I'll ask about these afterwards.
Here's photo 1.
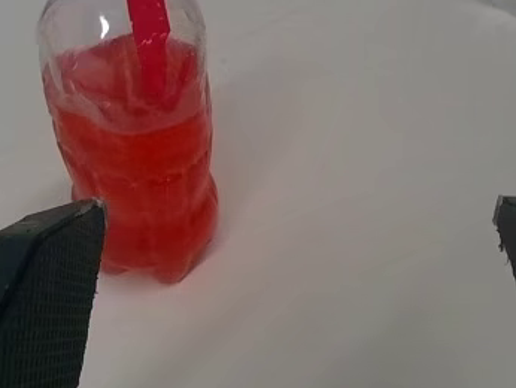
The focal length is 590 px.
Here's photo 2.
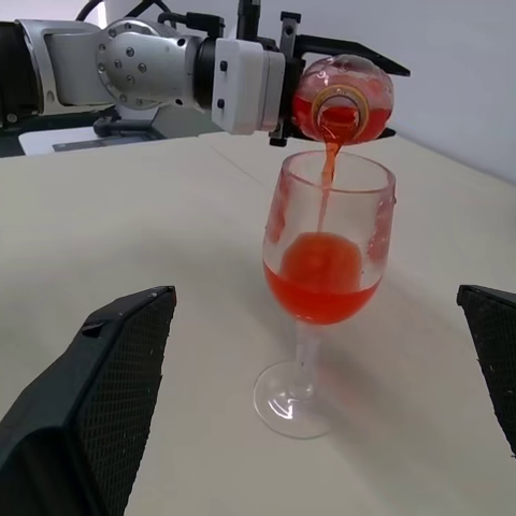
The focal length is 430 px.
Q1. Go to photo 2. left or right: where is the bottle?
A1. right

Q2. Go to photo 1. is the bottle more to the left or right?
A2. left

